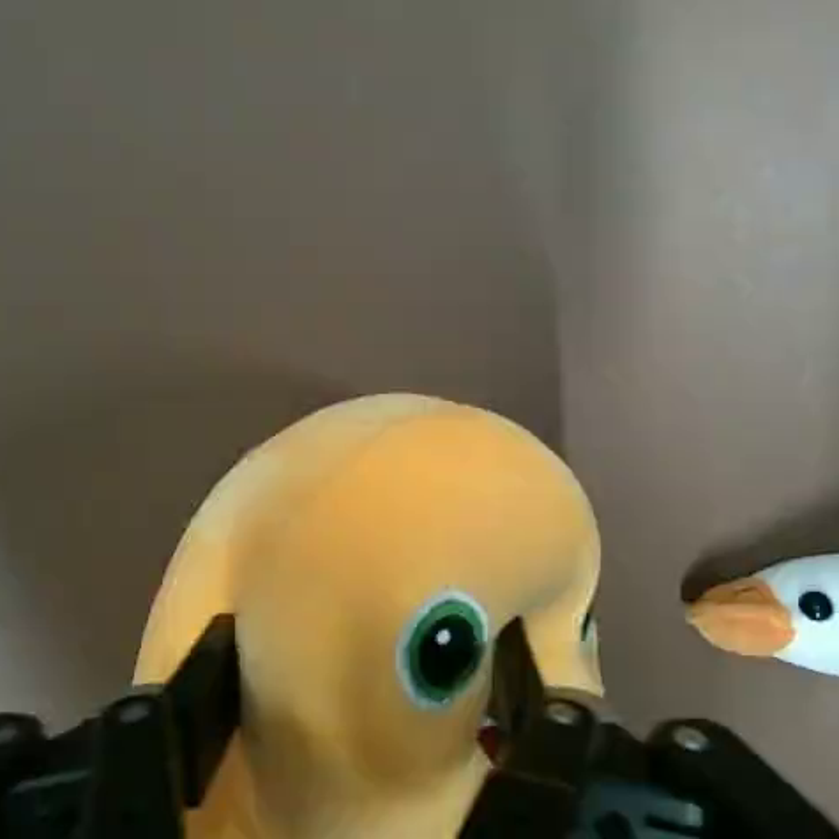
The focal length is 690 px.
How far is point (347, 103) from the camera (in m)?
0.181
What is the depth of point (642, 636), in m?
0.287
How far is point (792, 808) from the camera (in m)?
0.084
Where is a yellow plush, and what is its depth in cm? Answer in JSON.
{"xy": [373, 543], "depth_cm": 12.7}
